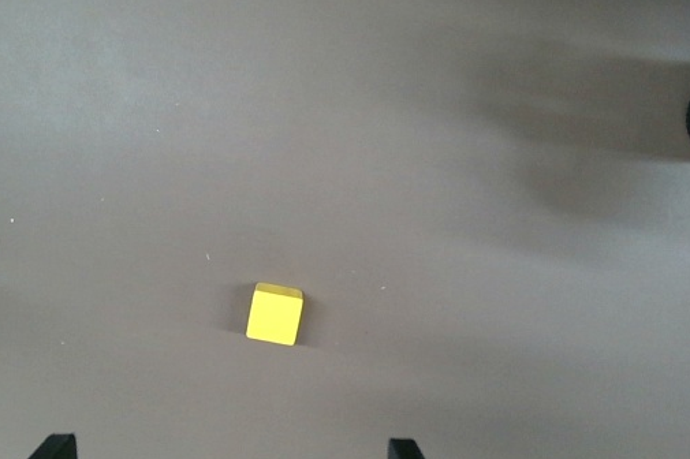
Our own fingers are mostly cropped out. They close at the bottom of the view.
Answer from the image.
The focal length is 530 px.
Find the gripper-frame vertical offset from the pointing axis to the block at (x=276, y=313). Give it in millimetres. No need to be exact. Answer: 37 mm down
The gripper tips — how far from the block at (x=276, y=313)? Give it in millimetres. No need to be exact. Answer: 367 mm
